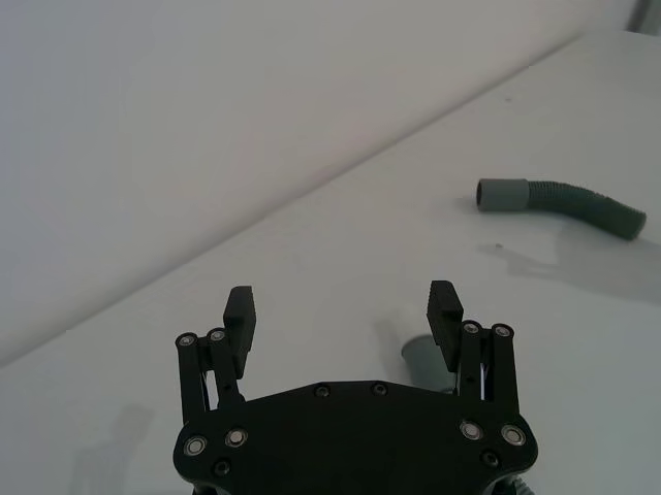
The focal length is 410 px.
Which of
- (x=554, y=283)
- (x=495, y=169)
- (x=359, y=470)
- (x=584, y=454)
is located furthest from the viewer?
(x=495, y=169)

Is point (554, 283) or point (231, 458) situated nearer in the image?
point (231, 458)

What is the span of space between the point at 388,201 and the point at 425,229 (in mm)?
47

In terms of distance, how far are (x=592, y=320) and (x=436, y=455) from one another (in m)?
0.254

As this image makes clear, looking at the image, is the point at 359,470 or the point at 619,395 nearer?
the point at 359,470

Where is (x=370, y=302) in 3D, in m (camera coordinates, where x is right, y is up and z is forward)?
(0.029, -0.038, 0.287)

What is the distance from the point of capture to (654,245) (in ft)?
1.157

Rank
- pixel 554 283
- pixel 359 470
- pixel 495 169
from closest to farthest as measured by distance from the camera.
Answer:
pixel 359 470 < pixel 554 283 < pixel 495 169

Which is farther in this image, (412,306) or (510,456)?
(412,306)

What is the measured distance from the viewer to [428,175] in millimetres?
414

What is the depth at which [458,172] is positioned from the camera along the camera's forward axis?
42.2cm

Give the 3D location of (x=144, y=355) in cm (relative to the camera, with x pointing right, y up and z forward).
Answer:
(-11.3, -6.5, 24.7)

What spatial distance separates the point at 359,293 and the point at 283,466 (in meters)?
0.203

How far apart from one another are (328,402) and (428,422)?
26 mm

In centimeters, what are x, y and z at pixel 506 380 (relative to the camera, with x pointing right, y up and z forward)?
(5.5, -4.1, 12.6)

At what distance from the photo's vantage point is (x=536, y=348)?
26.7 cm

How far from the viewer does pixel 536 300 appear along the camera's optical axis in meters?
0.298

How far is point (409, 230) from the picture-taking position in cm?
34.7

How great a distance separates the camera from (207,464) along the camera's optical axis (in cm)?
9.4

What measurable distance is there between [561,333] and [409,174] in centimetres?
20.7

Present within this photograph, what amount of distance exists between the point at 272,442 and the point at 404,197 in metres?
0.313

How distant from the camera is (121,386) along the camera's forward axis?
23.1cm

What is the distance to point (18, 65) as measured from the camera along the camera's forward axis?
207 mm
